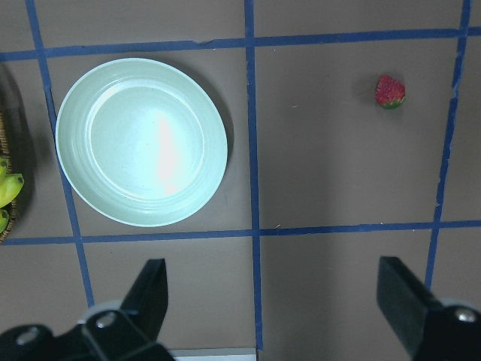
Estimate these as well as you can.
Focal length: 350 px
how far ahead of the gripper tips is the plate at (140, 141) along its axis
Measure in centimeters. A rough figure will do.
27 centimeters

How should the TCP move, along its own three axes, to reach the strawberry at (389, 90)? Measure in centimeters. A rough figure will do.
right by 14 centimeters, up by 9 centimeters and forward by 26 centimeters

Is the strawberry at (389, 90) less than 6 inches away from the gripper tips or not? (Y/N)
N

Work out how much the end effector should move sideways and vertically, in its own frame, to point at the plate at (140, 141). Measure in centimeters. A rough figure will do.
left by 15 centimeters and up by 3 centimeters

